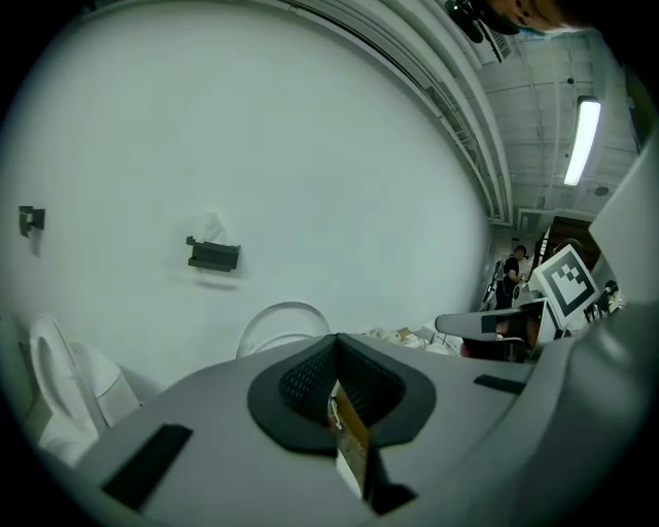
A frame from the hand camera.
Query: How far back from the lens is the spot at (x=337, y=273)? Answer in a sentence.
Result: From where the picture was taken, the spot at (x=337, y=273) is about 74.6 cm away.
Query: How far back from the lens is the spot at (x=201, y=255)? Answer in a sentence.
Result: From where the picture was taken, the spot at (x=201, y=255) is about 42.9 cm away.
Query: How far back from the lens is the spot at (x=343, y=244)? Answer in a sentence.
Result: From where the picture was taken, the spot at (x=343, y=244) is about 72.8 cm away.
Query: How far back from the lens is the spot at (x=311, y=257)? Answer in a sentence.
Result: From where the picture was taken, the spot at (x=311, y=257) is about 66.6 cm away.
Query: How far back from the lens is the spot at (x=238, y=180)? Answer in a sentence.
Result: From where the picture was taken, the spot at (x=238, y=180) is about 46.6 cm away.
